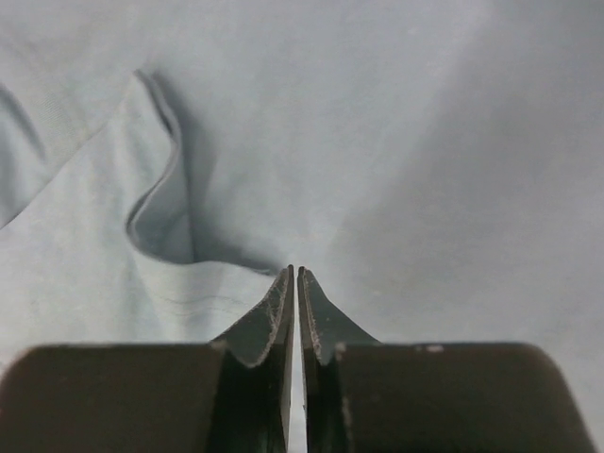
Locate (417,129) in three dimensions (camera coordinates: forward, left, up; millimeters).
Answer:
(182, -58, 48)

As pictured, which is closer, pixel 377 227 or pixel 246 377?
pixel 246 377

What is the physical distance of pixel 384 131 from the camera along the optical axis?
0.18 metres

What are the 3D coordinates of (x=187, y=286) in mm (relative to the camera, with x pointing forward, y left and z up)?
(182, 56, -29)

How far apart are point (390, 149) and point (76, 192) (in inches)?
6.97

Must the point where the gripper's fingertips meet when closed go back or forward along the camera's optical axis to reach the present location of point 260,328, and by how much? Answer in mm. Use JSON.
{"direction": "back", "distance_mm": 61}

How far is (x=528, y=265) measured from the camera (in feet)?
0.61

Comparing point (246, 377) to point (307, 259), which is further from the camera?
point (307, 259)

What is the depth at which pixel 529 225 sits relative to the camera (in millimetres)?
184

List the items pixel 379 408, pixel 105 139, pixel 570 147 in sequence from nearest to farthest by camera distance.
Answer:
1. pixel 379 408
2. pixel 570 147
3. pixel 105 139

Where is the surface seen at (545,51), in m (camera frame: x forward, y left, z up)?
(0.169, -0.113, 0.081)

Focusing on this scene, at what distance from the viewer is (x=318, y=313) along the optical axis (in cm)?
9.7

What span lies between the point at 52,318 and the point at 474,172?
260 millimetres

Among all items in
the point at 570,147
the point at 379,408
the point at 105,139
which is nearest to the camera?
the point at 379,408

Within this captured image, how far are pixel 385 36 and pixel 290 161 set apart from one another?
0.249 feet

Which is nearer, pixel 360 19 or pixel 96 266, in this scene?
pixel 360 19

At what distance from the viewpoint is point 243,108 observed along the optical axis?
0.19 metres

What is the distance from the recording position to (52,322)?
229 mm

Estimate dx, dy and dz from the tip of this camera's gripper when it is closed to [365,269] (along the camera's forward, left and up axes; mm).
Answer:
(49, -37, -2)

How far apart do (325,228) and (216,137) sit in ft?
0.25

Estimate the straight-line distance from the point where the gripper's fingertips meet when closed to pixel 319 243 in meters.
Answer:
0.05

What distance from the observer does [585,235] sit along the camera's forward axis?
0.18 metres

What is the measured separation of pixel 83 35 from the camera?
0.19m

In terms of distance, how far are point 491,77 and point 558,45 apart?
0.102ft

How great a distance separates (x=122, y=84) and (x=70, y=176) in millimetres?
61

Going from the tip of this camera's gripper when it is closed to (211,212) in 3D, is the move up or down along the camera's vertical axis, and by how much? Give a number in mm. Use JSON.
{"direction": "up", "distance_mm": 29}

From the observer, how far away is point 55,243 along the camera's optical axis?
219mm
